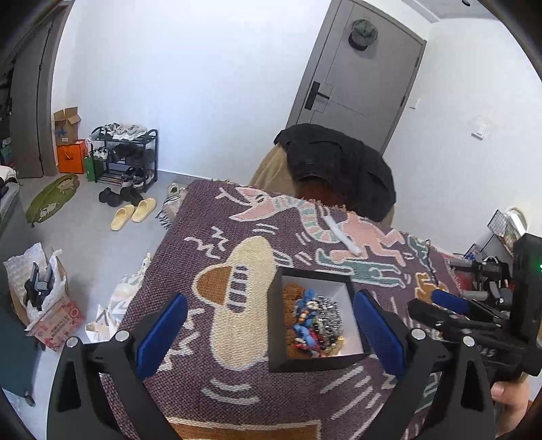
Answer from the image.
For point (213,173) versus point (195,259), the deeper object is point (213,173).
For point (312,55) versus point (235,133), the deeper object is point (235,133).
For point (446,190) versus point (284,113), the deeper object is point (284,113).
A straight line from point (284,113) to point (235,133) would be 415 mm long.
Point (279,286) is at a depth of 231 mm.
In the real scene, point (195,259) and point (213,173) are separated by 1602 mm, point to point.
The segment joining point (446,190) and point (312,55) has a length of 1288 mm.
